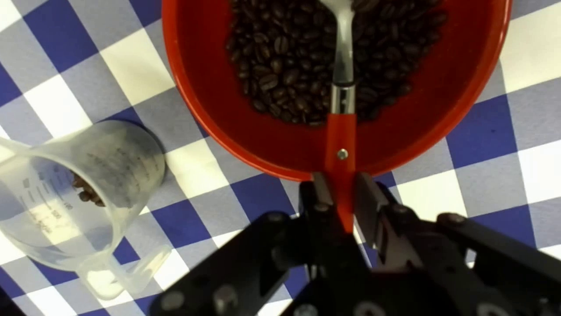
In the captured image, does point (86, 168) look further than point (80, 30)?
No

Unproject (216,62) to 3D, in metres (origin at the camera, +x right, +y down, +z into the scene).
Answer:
(-0.040, -0.061, 0.203)

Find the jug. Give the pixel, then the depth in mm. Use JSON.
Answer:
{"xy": [127, 162], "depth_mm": 211}

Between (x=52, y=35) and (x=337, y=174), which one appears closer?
(x=337, y=174)

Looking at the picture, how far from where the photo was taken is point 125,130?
0.769 feet

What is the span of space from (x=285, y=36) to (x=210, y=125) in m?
0.07

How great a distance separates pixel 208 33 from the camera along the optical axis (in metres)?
0.20

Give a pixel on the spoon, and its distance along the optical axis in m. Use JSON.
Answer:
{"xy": [341, 136], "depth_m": 0.160}

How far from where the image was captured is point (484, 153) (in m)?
0.22

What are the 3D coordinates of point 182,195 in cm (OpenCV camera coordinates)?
(-8.3, 3.1, 27.3)

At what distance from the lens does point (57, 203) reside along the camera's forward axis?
23.3 centimetres

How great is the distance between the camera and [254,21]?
0.20 meters

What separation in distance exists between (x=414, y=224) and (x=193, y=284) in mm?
79

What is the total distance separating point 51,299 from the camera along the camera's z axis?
1.168 ft

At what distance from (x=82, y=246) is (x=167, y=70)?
5.33 inches

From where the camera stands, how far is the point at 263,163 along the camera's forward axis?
0.19 meters

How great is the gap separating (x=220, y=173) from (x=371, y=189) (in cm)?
14.2

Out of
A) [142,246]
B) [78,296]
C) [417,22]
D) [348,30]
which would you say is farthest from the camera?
[78,296]

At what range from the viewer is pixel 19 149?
17.8cm
